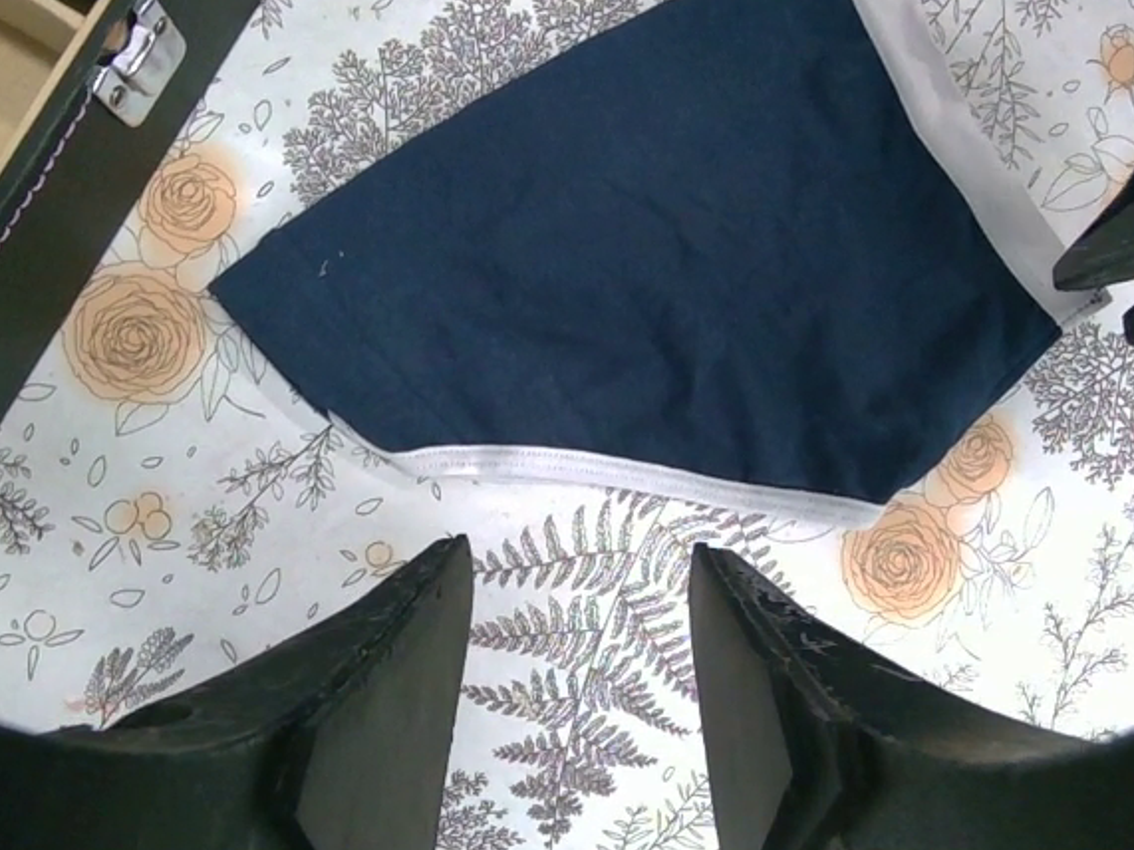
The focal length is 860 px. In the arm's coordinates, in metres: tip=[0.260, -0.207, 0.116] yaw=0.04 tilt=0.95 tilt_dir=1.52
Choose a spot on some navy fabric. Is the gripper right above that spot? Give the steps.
Navy fabric: at (662, 271)
Spot straight below the gripper: (537, 549)
Error right in the picture ≈ 0.036 m
Error up in the picture ≈ 0.084 m
Picture right, in the arm's axes = (cos(yaw), sin(yaw)) = (cos(0.04), sin(0.04)) = (0.999, 0.040)
Picture up, in the arm's axes = (-sin(yaw), cos(yaw)) = (-0.040, 0.999)
Move = error right * picture right + error up * picture up = 0.036 * (0.999, 0.040) + 0.084 * (-0.040, 0.999) = (0.033, 0.085) m
Goal = tip + move = (0.260, -0.207) + (0.033, 0.085) = (0.293, -0.122) m
Length of the move = sqrt(0.033^2 + 0.085^2) = 0.091 m
Lined up (within 0.02 m)? 0.091 >= 0.02, so no
